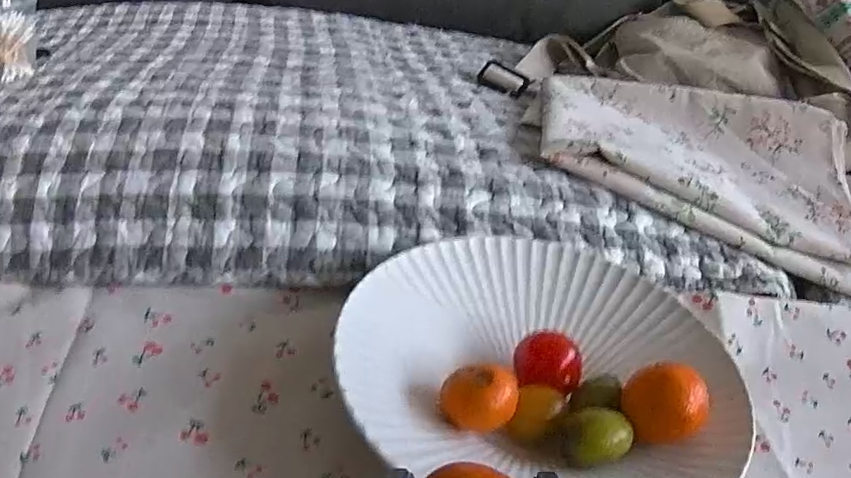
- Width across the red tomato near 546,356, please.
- 1.4 inches
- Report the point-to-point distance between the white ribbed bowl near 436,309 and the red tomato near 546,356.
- 2.7 inches
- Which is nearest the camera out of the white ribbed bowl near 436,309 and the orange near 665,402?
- The orange
